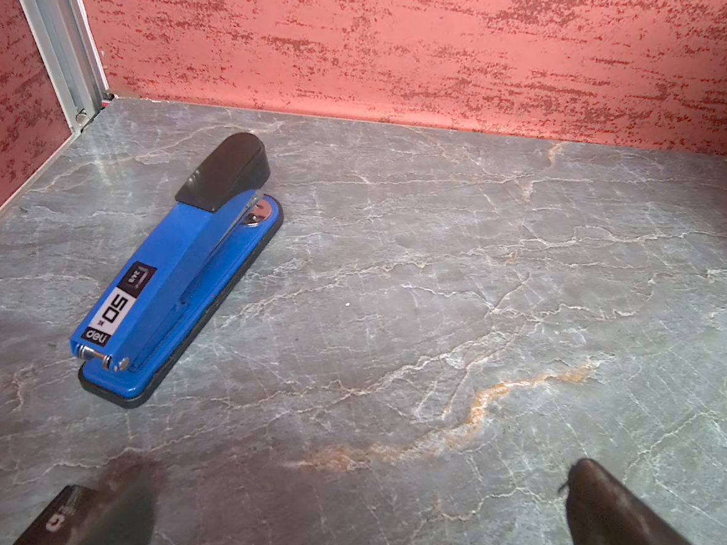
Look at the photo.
Judging by the image, how wide do you think the blue stapler is (centimeters)? Leave out the unit.

5.2

What is the distance between the camera and the blue stapler (centimeters)? Leave out the unit.

21.0

